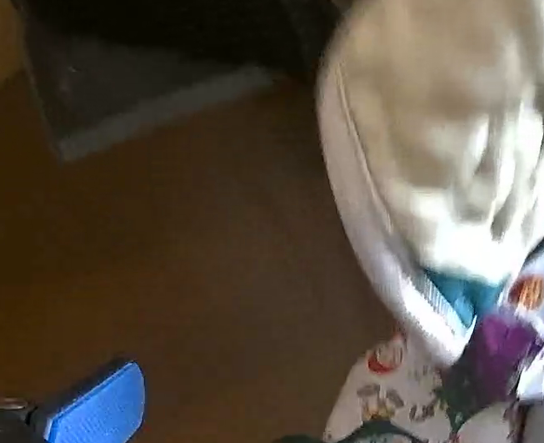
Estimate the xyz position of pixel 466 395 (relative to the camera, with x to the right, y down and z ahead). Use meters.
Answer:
(0.116, 0.107, 0.357)

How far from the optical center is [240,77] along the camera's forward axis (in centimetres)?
53.1

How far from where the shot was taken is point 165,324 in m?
0.448

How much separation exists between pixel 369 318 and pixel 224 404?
11.6 centimetres

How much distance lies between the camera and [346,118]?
0.428 feet

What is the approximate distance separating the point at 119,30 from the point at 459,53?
0.506 metres

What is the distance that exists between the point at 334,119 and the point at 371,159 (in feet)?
0.040

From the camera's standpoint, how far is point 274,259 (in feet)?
1.494

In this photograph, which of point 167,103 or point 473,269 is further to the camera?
point 167,103

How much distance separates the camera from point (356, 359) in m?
0.408

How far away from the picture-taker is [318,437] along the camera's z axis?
0.389 meters

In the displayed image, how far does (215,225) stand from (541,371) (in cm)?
26.0

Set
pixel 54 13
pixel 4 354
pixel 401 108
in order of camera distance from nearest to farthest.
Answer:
pixel 401 108 < pixel 4 354 < pixel 54 13

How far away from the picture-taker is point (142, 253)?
478 mm

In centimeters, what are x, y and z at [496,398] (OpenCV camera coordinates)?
(13.4, 10.8, 35.1)

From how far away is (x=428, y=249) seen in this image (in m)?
0.132

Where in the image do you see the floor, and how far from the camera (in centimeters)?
(18,260), 49.4 centimeters
